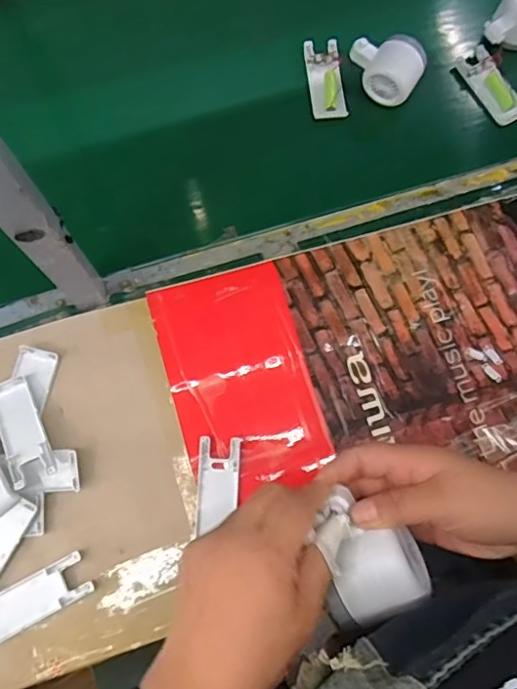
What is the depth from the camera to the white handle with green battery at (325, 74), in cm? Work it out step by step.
Edge pixels: (311, 40), (323, 120)
True size parallel to the image plane ≈ 9.6 cm
Size in the image = √((323 − 311)² + (120 − 40)²) = 81 px
Focal length ≈ 550 px
Distance = focal length × true size ÷ size in the image = 550 × 9.6 ÷ 81 = 65.2 cm
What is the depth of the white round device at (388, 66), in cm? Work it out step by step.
Edge pixels: (349, 57), (426, 57)
True size parallel to the image plane ≈ 9.0 cm
Size in the image = 426 − 349 = 77 px
Distance = focal length × true size ÷ size in the image = 550 × 9.0 ÷ 77 = 64.3 cm
